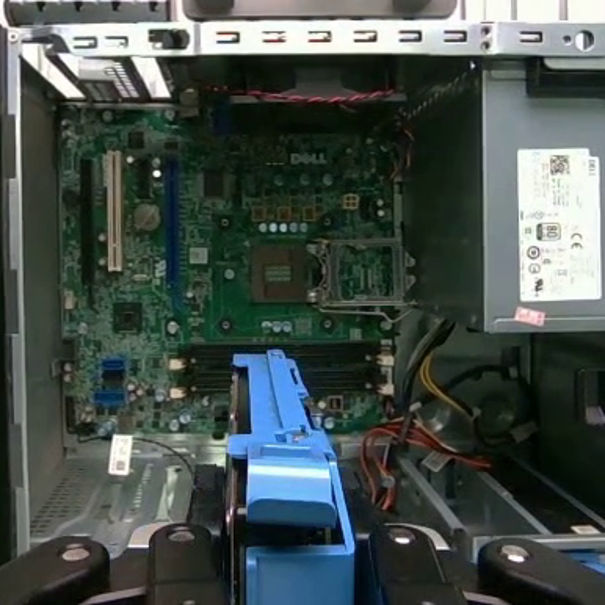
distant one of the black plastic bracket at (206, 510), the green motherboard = the green motherboard
